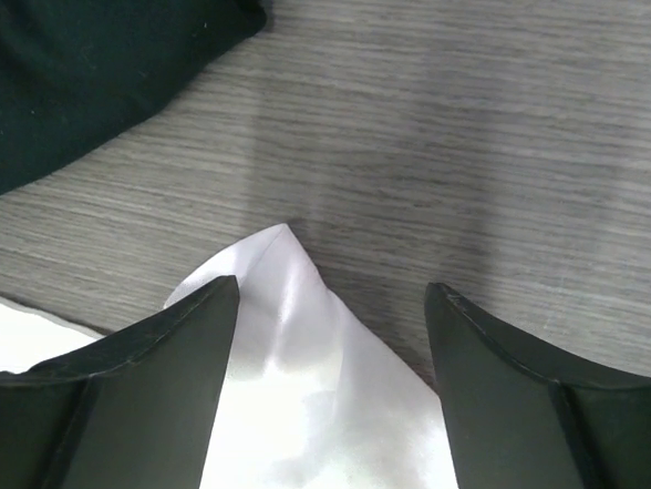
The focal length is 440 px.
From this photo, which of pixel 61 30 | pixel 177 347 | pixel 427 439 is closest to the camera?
pixel 177 347

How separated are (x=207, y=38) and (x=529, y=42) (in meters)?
0.096

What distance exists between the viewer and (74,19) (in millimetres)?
121

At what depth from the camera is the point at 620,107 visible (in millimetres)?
126

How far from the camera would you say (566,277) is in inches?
5.48

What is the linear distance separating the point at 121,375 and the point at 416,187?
0.105 metres

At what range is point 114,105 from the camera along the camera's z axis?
141 millimetres

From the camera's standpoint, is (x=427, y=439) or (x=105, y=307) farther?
(x=105, y=307)

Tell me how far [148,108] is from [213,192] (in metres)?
0.036

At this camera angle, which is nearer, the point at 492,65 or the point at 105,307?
the point at 492,65

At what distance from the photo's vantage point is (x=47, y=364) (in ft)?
0.248

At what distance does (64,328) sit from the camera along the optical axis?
0.620 feet

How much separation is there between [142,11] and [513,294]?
142mm

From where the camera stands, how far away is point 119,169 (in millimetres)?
170

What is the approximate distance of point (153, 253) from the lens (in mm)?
174

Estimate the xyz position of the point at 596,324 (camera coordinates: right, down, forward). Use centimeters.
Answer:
(9.0, 2.6, 14.0)

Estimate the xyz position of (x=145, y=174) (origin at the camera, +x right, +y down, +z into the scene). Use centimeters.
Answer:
(-6.9, -2.7, 16.7)

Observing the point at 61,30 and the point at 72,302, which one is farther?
the point at 72,302

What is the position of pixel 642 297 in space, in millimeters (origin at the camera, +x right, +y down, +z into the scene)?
(102, 17, 135)

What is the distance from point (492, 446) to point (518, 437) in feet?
0.047

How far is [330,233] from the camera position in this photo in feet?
0.508

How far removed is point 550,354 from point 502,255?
6.5 cm

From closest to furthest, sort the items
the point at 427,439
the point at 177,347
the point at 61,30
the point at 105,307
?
the point at 177,347, the point at 61,30, the point at 427,439, the point at 105,307
